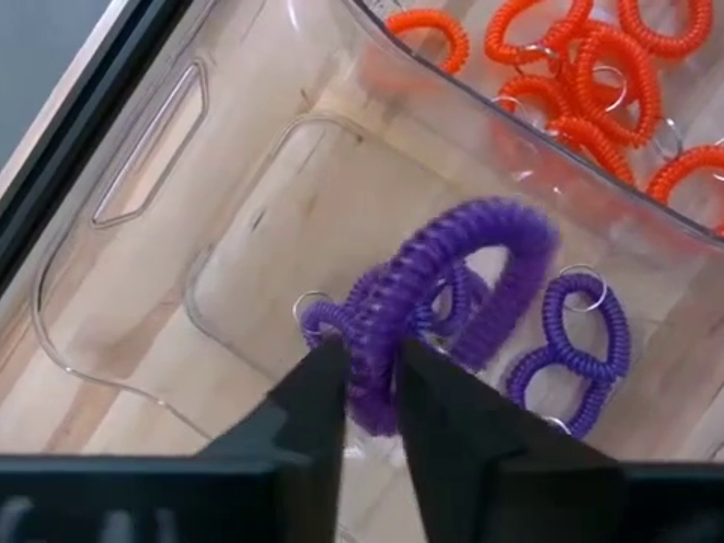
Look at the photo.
Need depth of the surface at [592, 85] from the camera. In mm, please.
=> 266 mm.
what depth is the surface at [89, 427] at
In mm, please.
=> 287 mm.
Give me the range from the camera to the surface at [172, 222]. In mm, please.
=> 290 mm.
Depth reading at the surface at [682, 21] (mm)?
=> 273 mm.
Check: the surface at [661, 409] nearer than 600 mm to camera? Return a boolean.
=> True
Looking at this photo, what's the depth of the surface at [62, 91] (mm)?
=> 291 mm.
how about the surface at [326, 403], is it farther than 100 mm from the camera
Return a boolean.
=> False
